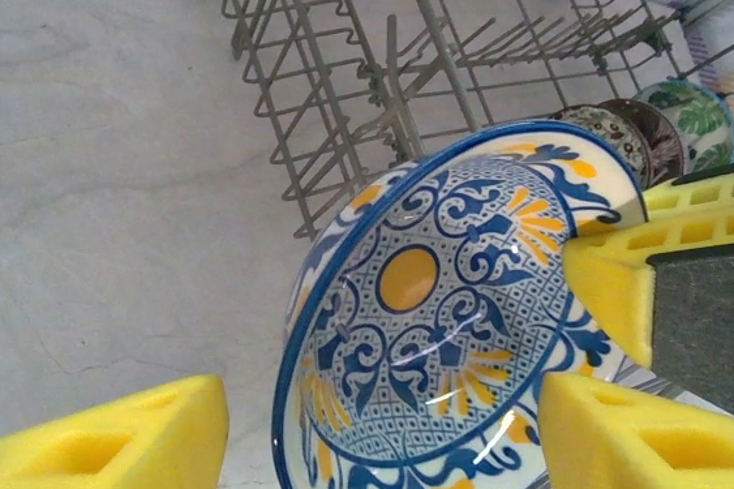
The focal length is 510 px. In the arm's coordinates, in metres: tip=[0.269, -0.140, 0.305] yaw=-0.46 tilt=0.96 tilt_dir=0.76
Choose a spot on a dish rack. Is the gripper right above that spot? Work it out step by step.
Dish rack: at (347, 50)
Spot straight below the gripper: (307, 412)
Error right in the picture ≈ 0.097 m
Error up in the picture ≈ 0.326 m
Picture right, in the arm's axes = (cos(yaw), sin(yaw)) = (cos(-0.46), sin(-0.46)) = (0.896, -0.444)
Picture up, in the arm's axes = (-sin(yaw), cos(yaw)) = (0.444, 0.896)
Move = error right × picture right + error up × picture up = 0.097 × (0.896, -0.444) + 0.326 × (0.444, 0.896) = (0.232, 0.249) m
New position = tip + move = (0.269, -0.140) + (0.232, 0.249) = (0.501, 0.109) m
Length of the move = √(0.232² + 0.249²) = 0.340 m
Lined up (within 0.02 m)? 0.340 ≥ 0.02, so no
